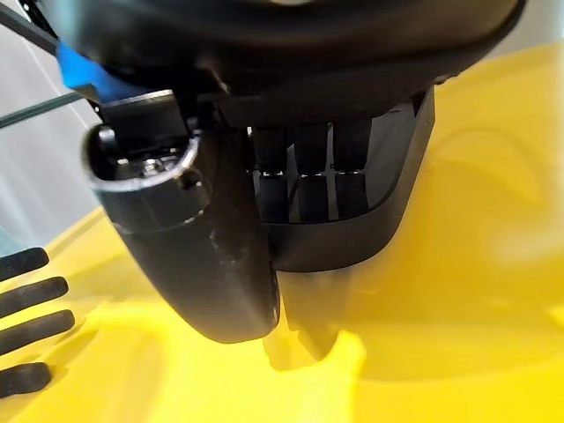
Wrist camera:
<question>At what distance from the camera does the surface at (362, 211) appear, in cm? Number only.</question>
<answer>10.9</answer>
<question>The surface at (473, 291): less than 30 centimeters from camera?</question>
<answer>Yes</answer>
<question>Under 4.8 centimeters from the camera, the surface at (411, 301)?</question>
<answer>No</answer>
<question>Give an estimate of the distance between the surface at (438, 373) and the surface at (362, 211). Give it in cm. Number only.</question>
<answer>6.3</answer>
<question>what is distance of the surface at (411, 281) to the camera
Give it in cm. Number only.</question>
<answer>12.0</answer>
<question>Need depth of the surface at (268, 206) from the camera. Give it in cm. Number only.</question>
<answer>12.0</answer>
<question>What depth does the camera see the surface at (78, 359) at, in cm? Number only.</question>
<answer>16.8</answer>
